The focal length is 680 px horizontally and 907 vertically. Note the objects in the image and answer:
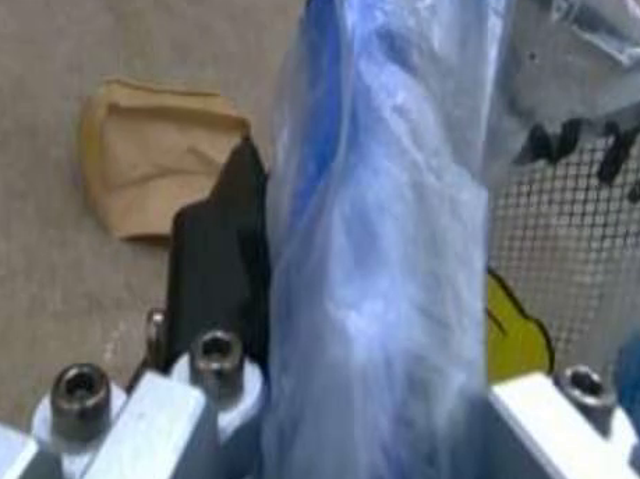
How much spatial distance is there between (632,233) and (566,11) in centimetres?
5.2

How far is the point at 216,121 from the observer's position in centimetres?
61.8

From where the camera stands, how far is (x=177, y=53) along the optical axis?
31.88 inches

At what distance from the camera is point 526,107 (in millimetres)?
195

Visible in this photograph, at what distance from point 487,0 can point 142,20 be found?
785mm

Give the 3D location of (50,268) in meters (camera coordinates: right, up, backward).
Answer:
(-0.229, -0.019, -0.557)

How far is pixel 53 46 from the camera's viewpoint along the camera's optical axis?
739 millimetres

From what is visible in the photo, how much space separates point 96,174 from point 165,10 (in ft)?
1.054

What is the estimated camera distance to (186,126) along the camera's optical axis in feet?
2.004

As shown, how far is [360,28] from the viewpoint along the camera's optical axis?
0.104m

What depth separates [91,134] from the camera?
592 millimetres

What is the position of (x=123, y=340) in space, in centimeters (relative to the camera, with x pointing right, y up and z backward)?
(-16.0, -6.2, -54.1)

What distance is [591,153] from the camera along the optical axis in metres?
0.196

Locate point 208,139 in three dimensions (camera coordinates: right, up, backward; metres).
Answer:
(-0.103, 0.069, -0.616)

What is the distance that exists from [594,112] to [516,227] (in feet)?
0.108

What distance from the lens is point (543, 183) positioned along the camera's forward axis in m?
0.202
